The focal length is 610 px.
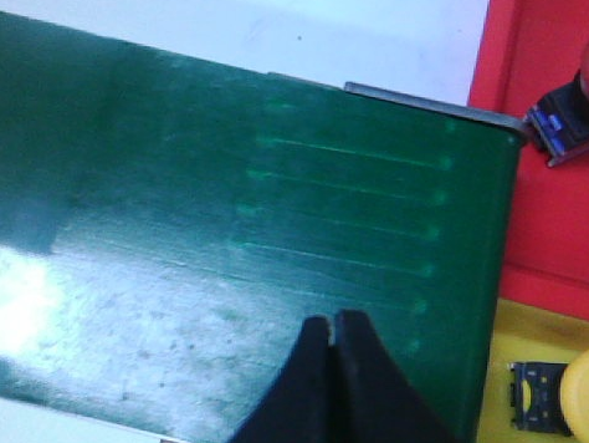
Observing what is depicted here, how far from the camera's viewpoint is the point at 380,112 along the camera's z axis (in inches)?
9.92

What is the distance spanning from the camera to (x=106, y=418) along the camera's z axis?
0.228m

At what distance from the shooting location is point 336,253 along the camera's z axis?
0.239 m

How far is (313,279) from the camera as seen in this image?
237 millimetres

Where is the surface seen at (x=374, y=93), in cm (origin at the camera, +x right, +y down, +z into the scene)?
(3.4, -5.4, 25.5)

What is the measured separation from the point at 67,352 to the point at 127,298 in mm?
28

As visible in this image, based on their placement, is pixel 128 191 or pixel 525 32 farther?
pixel 525 32

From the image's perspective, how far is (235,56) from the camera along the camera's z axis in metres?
0.337

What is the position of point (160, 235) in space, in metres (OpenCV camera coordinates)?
(-0.052, 0.005, 0.243)

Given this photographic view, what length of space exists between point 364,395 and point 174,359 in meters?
0.159

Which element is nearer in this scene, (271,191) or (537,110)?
(271,191)

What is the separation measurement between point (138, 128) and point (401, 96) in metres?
0.110

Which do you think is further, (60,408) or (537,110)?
(537,110)

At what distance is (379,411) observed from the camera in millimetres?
80

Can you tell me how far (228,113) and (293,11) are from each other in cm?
12.1

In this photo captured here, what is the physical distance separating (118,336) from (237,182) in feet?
0.239

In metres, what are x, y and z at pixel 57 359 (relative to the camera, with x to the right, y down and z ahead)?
(-0.086, 0.050, 0.233)

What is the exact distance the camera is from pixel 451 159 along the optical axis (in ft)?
0.810

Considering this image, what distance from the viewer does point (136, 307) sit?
0.236m

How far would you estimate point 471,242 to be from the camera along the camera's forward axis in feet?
0.784

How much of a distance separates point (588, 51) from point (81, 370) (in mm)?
241

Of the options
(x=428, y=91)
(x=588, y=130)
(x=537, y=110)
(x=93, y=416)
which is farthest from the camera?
(x=428, y=91)

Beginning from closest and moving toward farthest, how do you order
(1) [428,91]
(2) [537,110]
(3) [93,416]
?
(3) [93,416] < (2) [537,110] < (1) [428,91]
